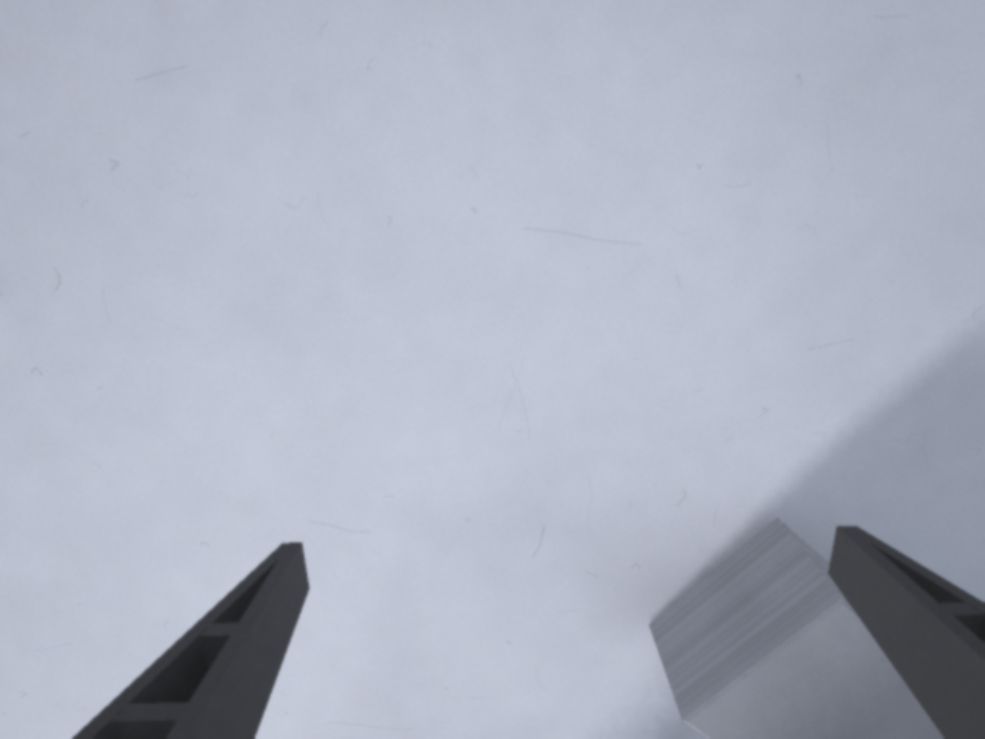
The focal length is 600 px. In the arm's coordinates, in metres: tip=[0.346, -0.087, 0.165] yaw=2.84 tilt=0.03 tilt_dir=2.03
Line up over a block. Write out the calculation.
Block: pixel (781, 653)
Spot straight below the gripper: (529, 378)
Error right in the picture: about 0.062 m
Error up in the picture: about -0.065 m
Picture right, in the arm's axes = (cos(yaw), sin(yaw)) = (cos(2.84), sin(2.84)) = (-0.955, 0.297)
Picture up, in the arm's axes = (-sin(yaw), cos(yaw)) = (-0.297, -0.955)
Move = error right * picture right + error up * picture up = 0.062 * (-0.955, 0.297) + (-0.065) * (-0.297, -0.955) = (-0.040, 0.080) m
Target = tip + move = (0.346, -0.087) + (-0.040, 0.080) = (0.306, -0.007) m
Length of the move = sqrt((-0.040)^2 + 0.080^2) = 0.089 m
Lined up to begin with (within 0.02 m)? 0.089 >= 0.02, so no
